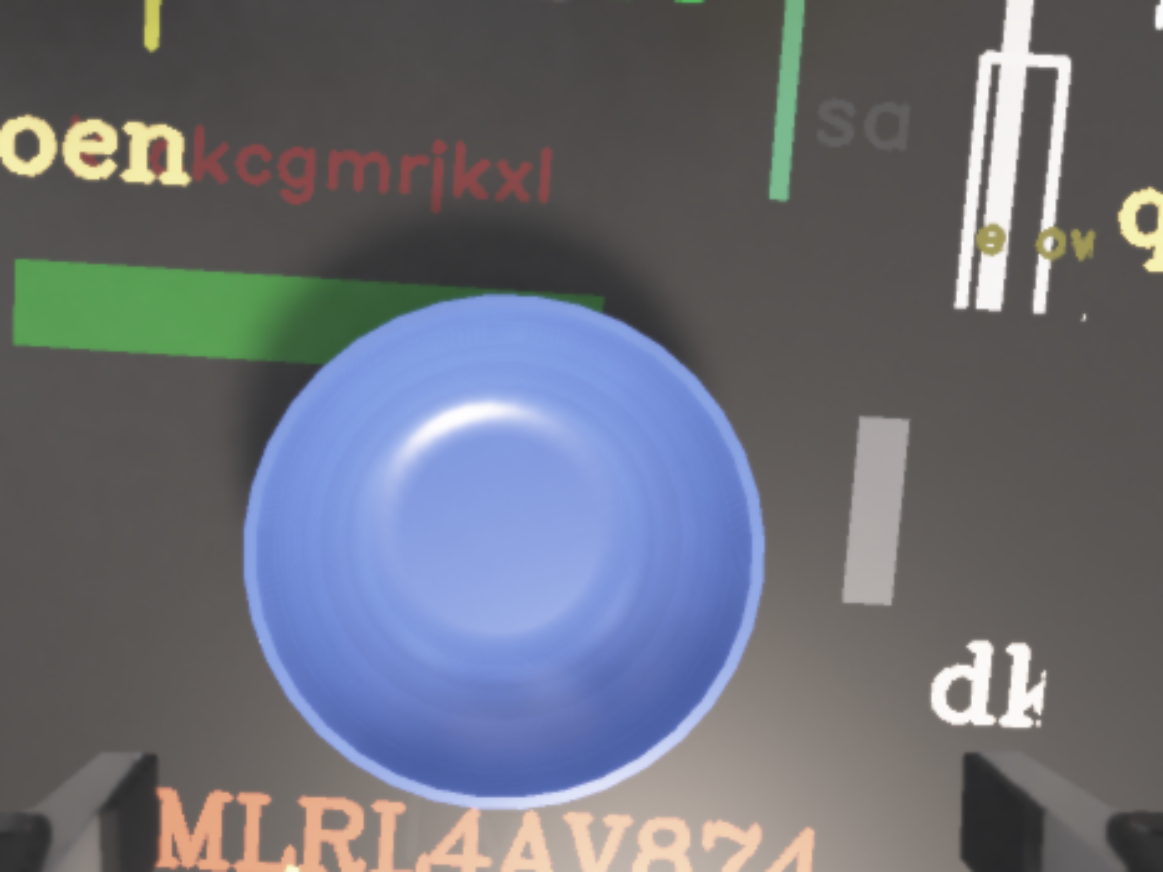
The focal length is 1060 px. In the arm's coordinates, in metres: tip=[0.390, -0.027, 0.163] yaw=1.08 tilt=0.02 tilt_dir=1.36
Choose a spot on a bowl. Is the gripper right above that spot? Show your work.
Bowl: at (504, 551)
Spot straight below the gripper: (504, 554)
Error right in the picture ≈ 0.001 m
Error up in the picture ≈ 0.000 m
Picture right, in the arm's axes = (cos(yaw), sin(yaw)) = (cos(1.08), sin(1.08)) = (0.471, 0.882)
Picture up, in the arm's axes = (-sin(yaw), cos(yaw)) = (-0.882, 0.471)
Move = error right * picture right + error up * picture up = 0.001 * (0.471, 0.882) + 0.000 * (-0.882, 0.471) = (0.000, 0.001) m
Target = tip + move = (0.390, -0.027) + (0.000, 0.001) = (0.390, -0.026) m
Length of the move = sqrt(0.000^2 + 0.001^2) = 0.001 m
Lined up (within 0.02 m)? 0.001 < 0.02, so yes
